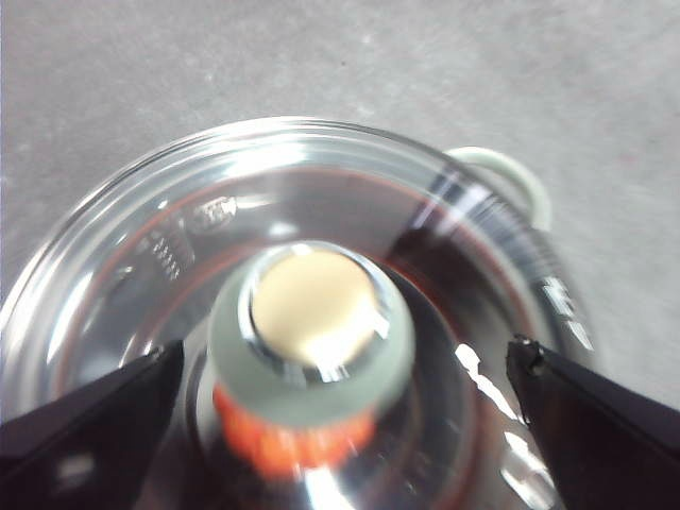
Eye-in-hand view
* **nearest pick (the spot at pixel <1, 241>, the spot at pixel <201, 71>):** The spot at pixel <1, 241>.
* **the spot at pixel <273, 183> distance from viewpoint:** 26 centimetres.
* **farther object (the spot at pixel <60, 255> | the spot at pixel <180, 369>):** The spot at pixel <60, 255>.
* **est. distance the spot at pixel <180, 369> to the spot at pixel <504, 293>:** 17 centimetres.
